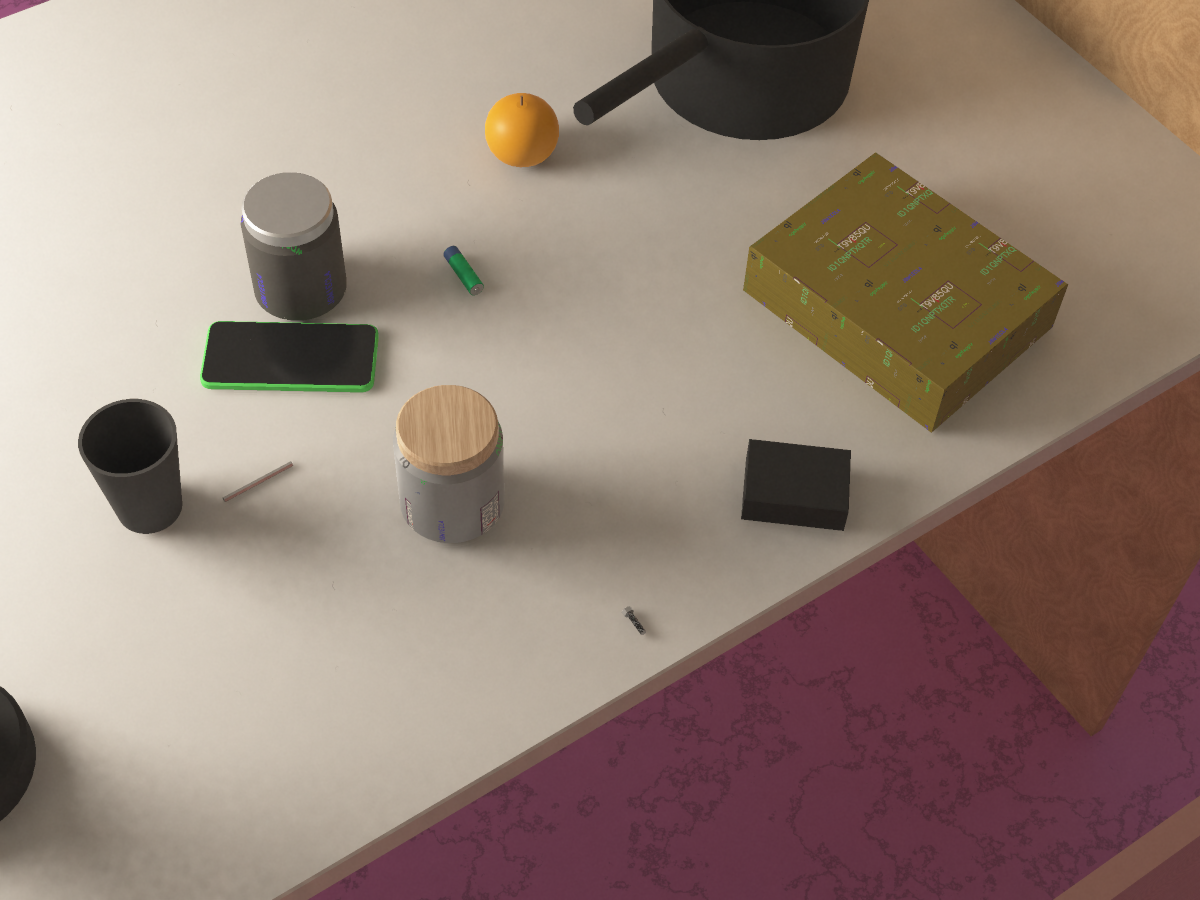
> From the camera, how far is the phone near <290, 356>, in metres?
1.47 metres
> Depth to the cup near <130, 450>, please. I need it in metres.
1.37 metres
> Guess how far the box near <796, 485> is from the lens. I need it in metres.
1.38 metres
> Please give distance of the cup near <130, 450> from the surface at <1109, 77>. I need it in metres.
0.99 metres
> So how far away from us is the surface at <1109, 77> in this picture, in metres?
1.71 metres
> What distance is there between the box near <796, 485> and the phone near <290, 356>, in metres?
0.44 metres
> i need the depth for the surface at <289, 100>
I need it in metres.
1.66 metres
